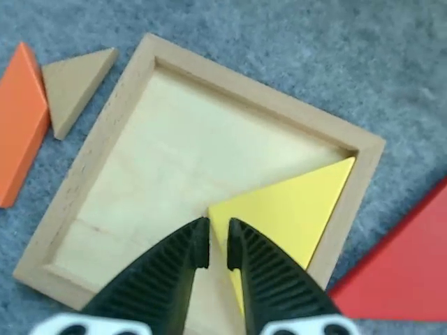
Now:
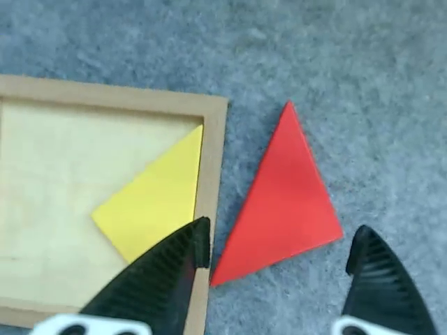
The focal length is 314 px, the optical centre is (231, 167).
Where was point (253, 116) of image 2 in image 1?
[397, 168]
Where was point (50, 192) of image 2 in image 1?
[168, 172]
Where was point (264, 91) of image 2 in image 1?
[415, 149]
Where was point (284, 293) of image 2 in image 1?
out of view
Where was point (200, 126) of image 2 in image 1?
[352, 158]
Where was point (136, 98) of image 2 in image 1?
[296, 111]
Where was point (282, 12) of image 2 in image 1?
out of view
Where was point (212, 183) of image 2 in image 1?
[346, 221]
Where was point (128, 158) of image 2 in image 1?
[261, 165]
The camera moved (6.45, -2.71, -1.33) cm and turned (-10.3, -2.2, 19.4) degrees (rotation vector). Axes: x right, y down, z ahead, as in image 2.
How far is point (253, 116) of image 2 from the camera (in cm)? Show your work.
Match in image 1: (397, 168)
Lens distortion: small
Corrected for the turn = (397, 168) rotated by (10.3, 2.2, -19.4) degrees = (399, 51)
Disparity in x = 399 − 253 = 146 px
Pixels from centre = 399 − 231 = 168 px
Depth = (focal length × move right − pixels from centre × move ahead) / disparity = (314 × 6.45 − 168 × (-1.33)) / 146 = (2025.3 − (-223.44)) / 146 = 2248.74 / 146 = 15.4 cm
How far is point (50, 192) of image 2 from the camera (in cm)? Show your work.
Match in image 1: (168, 172)
Lens distortion: small
Corrected for the turn = (168, 172) rotated by (10.3, 2.2, -19.4) degrees = (176, 135)
Disparity in x = 176 − 50 = 126 px
Pixels from centre = 176 − 231 = -55 px
Depth = (focal length × move right − pixels from centre × move ahead) / disparity = (314 × 6.45 − (-55) × (-1.33)) / 126 = (2025.3 − 73.15) / 126 = 1952.15 / 126 = 15.5 cm
